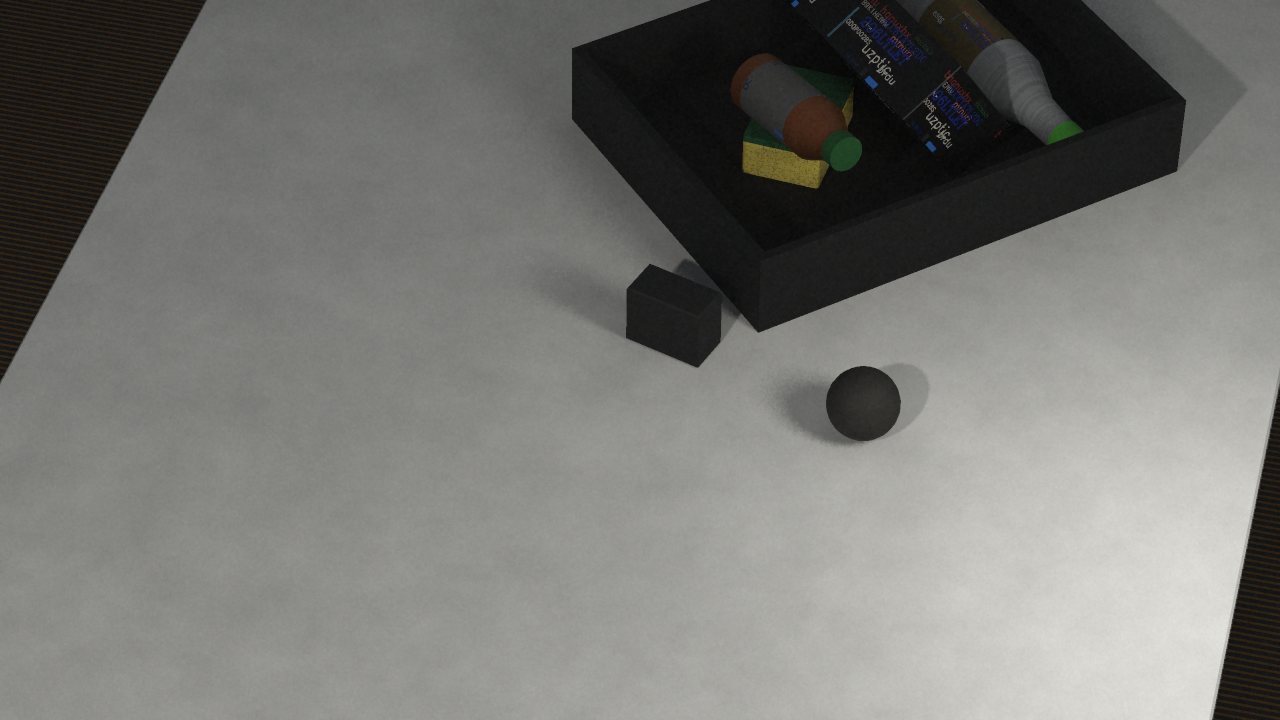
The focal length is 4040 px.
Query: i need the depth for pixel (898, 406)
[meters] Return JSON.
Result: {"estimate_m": 3.05}
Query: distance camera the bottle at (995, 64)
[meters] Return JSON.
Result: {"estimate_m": 3.31}
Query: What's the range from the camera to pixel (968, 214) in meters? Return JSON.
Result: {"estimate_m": 3.20}
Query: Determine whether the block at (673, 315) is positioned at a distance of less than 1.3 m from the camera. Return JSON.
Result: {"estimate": false}
